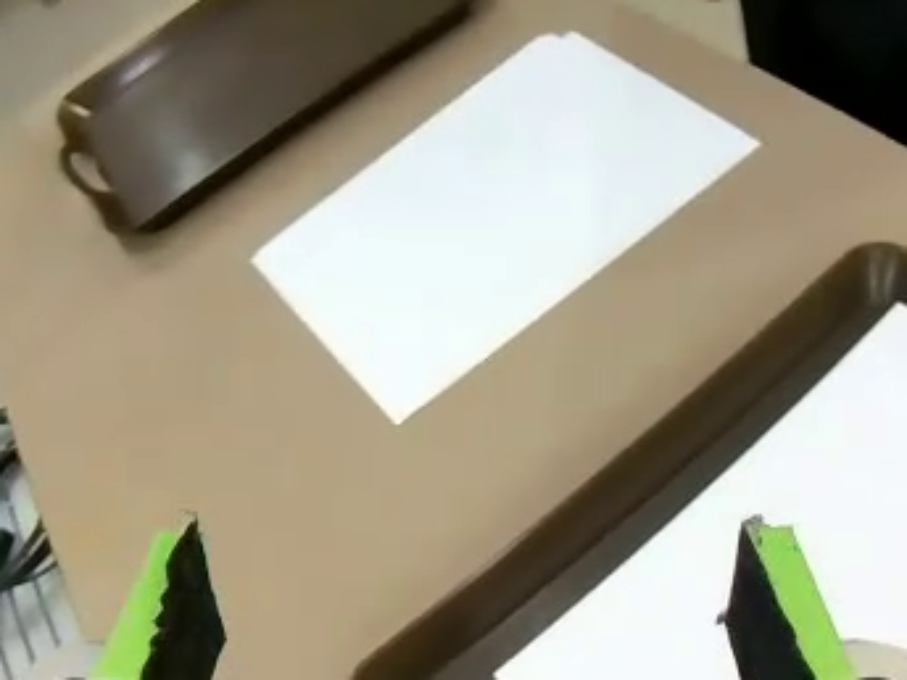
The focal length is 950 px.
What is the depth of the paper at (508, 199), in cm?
68.6
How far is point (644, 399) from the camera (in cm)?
52.1
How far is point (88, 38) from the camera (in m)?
3.128
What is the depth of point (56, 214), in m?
0.837
